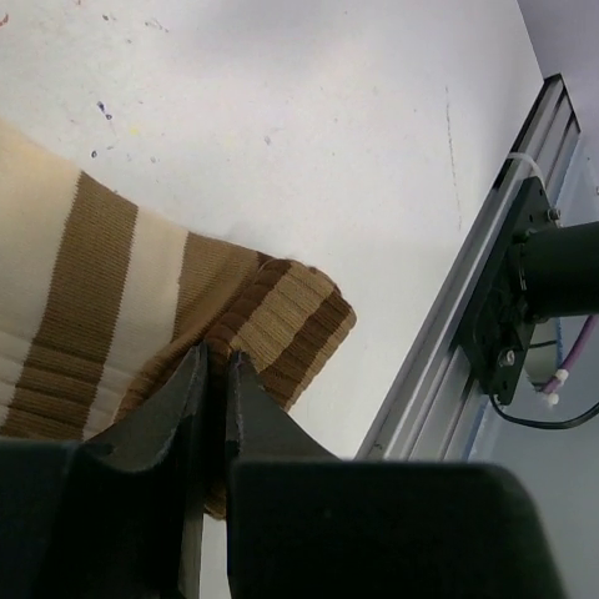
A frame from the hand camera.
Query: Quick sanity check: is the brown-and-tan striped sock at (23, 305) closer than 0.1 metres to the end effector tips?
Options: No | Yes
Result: Yes
